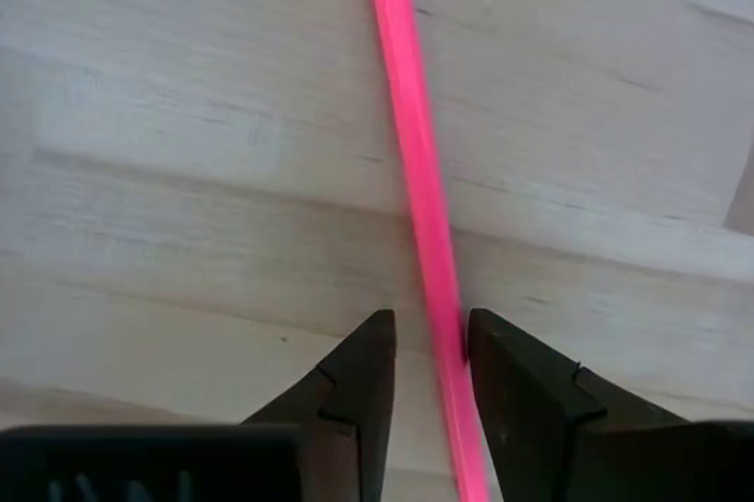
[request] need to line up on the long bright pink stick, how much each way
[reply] Left 0.007 m, then up 0.064 m
